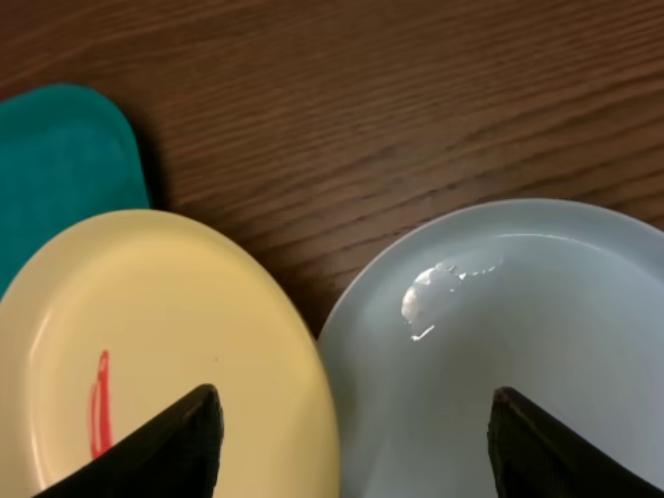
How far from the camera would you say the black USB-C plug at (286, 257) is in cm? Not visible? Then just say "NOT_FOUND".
NOT_FOUND
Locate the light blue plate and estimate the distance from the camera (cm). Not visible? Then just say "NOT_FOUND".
(565, 332), 17.9 centimeters
